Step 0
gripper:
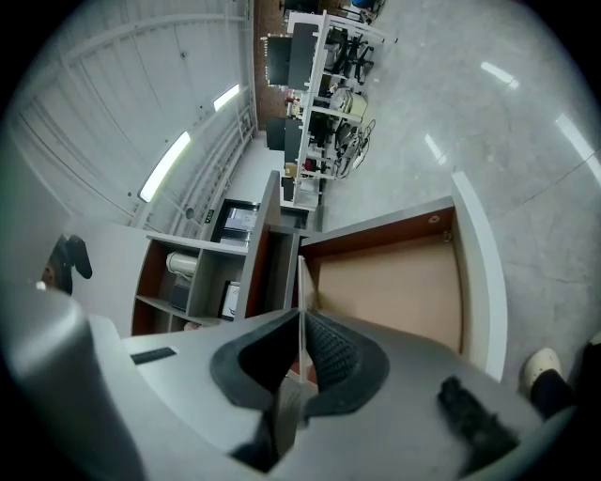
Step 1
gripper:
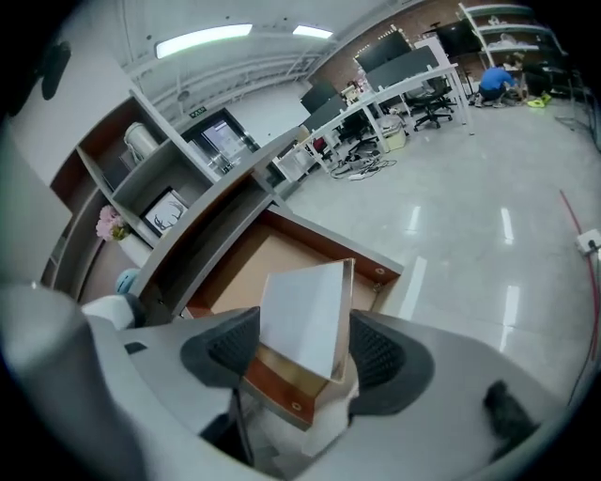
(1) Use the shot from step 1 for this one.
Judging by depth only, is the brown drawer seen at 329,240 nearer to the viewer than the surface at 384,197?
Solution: Yes.
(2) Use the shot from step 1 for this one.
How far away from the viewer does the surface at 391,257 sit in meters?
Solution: 0.71 metres.
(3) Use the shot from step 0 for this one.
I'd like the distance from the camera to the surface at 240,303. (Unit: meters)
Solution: 0.13 metres.
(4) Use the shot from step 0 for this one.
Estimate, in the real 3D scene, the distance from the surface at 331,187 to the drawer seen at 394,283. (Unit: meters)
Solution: 2.89 metres.
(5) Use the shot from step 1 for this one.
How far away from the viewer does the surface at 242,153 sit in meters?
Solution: 2.80 metres.
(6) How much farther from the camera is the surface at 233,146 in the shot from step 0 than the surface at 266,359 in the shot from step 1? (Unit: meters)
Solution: 3.35 metres.
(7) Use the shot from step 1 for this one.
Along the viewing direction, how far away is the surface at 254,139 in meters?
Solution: 2.87 metres.
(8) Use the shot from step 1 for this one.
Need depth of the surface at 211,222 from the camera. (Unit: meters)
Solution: 0.17 metres.
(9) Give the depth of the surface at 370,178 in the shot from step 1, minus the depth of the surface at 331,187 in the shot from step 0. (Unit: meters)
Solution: -1.33 metres.
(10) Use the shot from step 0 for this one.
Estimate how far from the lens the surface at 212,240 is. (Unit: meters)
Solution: 3.19 metres.
